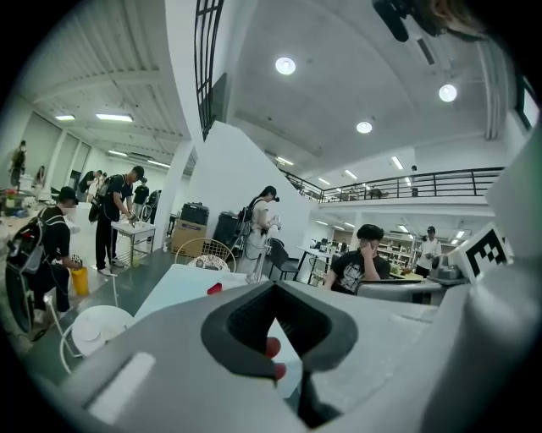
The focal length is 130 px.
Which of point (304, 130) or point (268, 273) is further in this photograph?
point (304, 130)

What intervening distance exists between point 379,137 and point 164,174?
26.329ft

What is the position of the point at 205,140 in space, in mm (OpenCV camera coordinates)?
(-1887, -2198, 3076)

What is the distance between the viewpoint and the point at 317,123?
4260 mm

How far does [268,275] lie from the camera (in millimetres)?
2491

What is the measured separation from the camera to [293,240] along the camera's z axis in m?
4.04

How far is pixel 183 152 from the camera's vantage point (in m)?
2.15

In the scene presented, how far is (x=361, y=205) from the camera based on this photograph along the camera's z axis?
3980mm

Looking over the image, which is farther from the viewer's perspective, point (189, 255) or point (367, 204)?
point (367, 204)

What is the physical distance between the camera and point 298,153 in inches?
263.04

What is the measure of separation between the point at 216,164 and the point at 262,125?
146.88 inches

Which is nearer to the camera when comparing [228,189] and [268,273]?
[268,273]

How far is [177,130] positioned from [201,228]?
2.36 m

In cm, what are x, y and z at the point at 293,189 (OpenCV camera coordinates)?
(69.6, -93.4, 403.4)

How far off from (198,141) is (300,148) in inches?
207.05

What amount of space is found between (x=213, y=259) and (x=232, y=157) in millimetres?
3023

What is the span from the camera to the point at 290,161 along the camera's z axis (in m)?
7.58

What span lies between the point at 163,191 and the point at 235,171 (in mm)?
1871

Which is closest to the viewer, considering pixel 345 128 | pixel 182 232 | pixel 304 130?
pixel 182 232

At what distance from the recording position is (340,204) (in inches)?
189.79

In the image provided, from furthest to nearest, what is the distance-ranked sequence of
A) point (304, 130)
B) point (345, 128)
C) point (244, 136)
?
point (304, 130) > point (345, 128) > point (244, 136)

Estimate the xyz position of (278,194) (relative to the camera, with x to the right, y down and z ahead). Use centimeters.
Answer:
(19.1, -72.1, 381.6)

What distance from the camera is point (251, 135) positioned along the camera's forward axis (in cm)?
619.6
